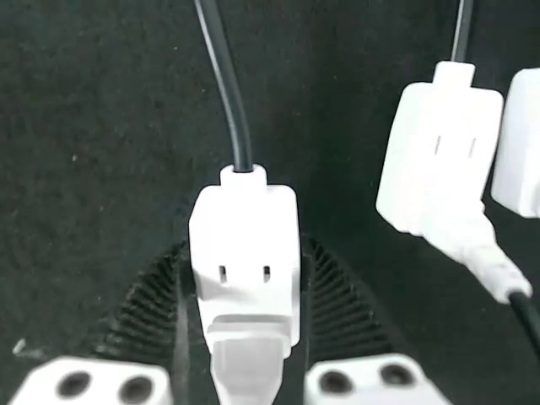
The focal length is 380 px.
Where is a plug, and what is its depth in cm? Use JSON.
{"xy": [516, 175], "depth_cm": 13.3}
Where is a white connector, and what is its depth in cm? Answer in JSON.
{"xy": [245, 236], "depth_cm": 11.0}
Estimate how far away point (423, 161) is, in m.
0.128
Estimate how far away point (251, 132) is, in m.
0.140
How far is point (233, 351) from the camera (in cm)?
11.4
